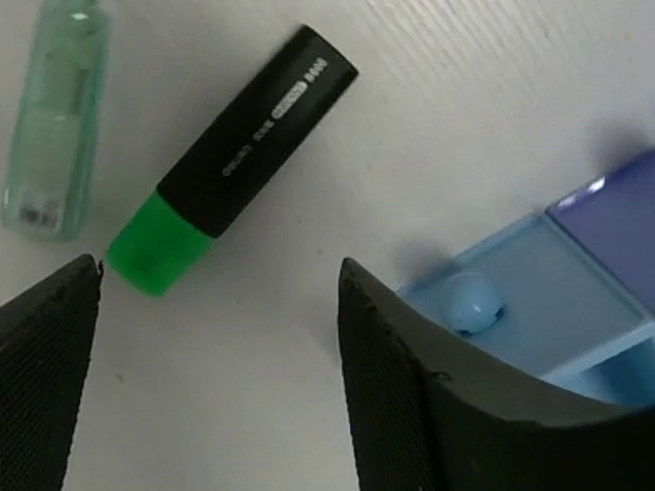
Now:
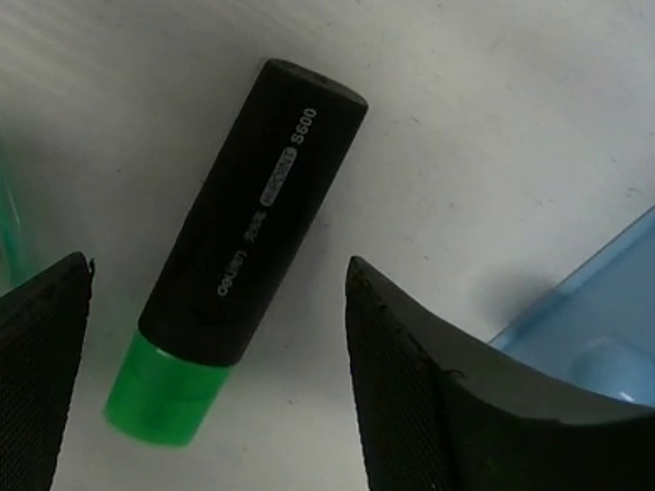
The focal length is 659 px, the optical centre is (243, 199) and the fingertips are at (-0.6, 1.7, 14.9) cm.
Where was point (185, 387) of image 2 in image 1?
[176, 244]
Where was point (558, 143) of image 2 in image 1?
[473, 146]
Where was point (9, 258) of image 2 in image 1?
[88, 107]
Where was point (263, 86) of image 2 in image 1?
[296, 39]
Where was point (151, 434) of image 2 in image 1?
[138, 276]
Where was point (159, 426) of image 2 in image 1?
[147, 271]
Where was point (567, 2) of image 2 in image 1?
[498, 49]
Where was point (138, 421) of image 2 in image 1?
[131, 262]
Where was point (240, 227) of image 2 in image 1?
[252, 130]
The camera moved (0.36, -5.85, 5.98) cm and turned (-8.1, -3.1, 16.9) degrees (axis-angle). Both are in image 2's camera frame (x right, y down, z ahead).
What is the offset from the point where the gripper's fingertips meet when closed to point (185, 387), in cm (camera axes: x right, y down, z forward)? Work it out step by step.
Same point in image 1: (176, 244)
Lens distortion: small
Corrected for the turn = (176, 244) rotated by (8.1, 3.1, -16.9) degrees = (214, 164)
Disparity in y = 164 - 387 = -223 px
Pixels from centre = 164 - 199 = -35 px
Depth = (focal length · move down - pixels from centre · move ahead) / disparity = (659 · (-5.85) - (-35) · 5.98) / (-223) = (-3855.15 - (-209.3)) / (-223) = -3645.85 / (-223) = 16.3 cm
Right of the camera = (x - centre x) · depth / focal length = (185 - 243) · 16.3 / 659 = -1.4 cm
Down from the camera = (y - centre y) · depth / focal length = (387 - 199) · 16.3 / 659 = 4.7 cm
From the fingertips = (right, down, depth) - fingertips = (-1.4, 4.7, 16.3) - (-0.6, 1.7, 14.9) = (-0.8, 3.0, 1.4) cm
If I closed now, would that point be between the fingertips? no
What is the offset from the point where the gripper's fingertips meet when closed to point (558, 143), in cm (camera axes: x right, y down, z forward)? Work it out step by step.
Same point in image 1: (473, 146)
Lens distortion: small
Corrected for the turn = (473, 146) rotated by (8.1, 3.1, -16.9) degrees = (480, -24)
Disparity in y = -24 - 143 = -167 px
Pixels from centre = -24 - 199 = -223 px
Depth = (focal length · move down - pixels from centre · move ahead) / disparity = (659 · (-5.85) - (-223) · 5.98) / (-167) = (-3855.15 - (-1333.54)) / (-167) = -2521.61 / (-167) = 15.1 cm
Right of the camera = (x - centre x) · depth / focal length = (558 - 243) · 15.1 / 659 = 7.2 cm
Down from the camera = (y - centre y) · depth / focal length = (143 - 199) · 15.1 / 659 = -1.3 cm
From the fingertips = (right, down, depth) - fingertips = (7.2, -1.3, 15.1) - (-0.6, 1.7, 14.9) = (7.8, -3.0, 0.2) cm
If I closed now, would that point be between the fingertips? no
